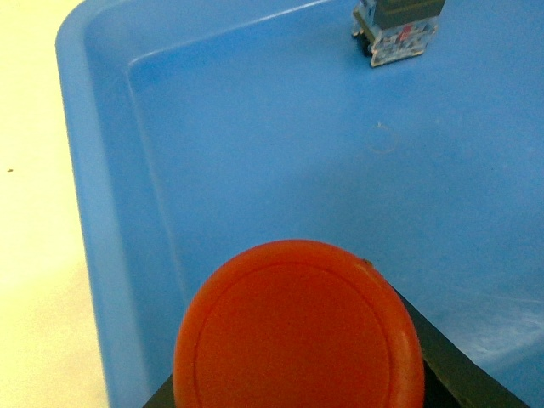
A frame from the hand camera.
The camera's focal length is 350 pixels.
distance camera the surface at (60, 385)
The depth is 13.3 cm.
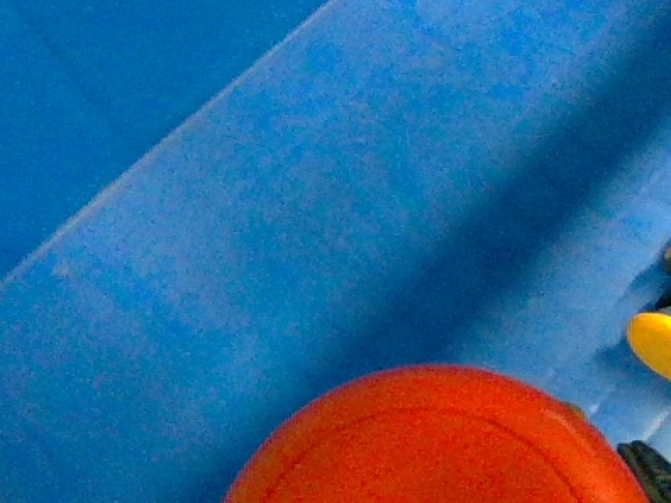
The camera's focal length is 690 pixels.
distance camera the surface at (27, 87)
The depth is 25.3 cm.
